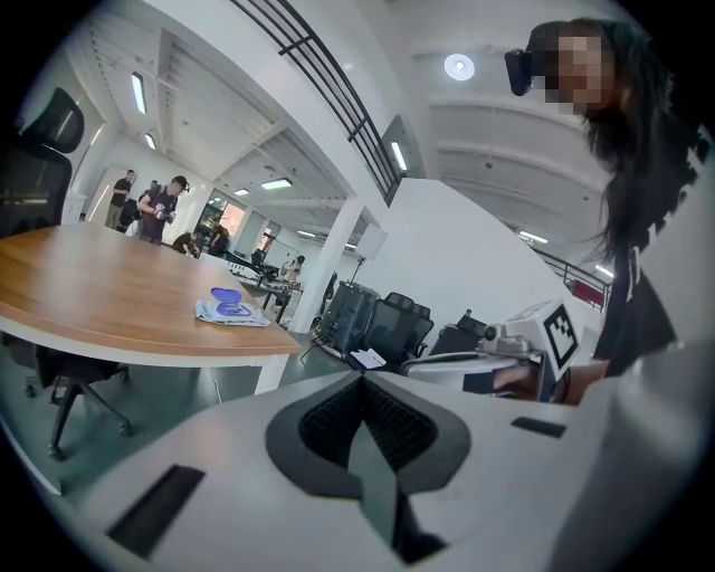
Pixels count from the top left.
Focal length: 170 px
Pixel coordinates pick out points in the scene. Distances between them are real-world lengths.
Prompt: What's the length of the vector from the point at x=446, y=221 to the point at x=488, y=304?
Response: 159 centimetres

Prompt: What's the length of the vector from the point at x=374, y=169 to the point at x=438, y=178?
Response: 330 centimetres

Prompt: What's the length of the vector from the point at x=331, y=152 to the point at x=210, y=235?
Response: 559 centimetres

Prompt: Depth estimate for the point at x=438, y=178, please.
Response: 477 centimetres

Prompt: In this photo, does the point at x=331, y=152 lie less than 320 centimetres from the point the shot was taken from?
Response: Yes

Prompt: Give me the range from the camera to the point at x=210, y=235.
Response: 462 centimetres

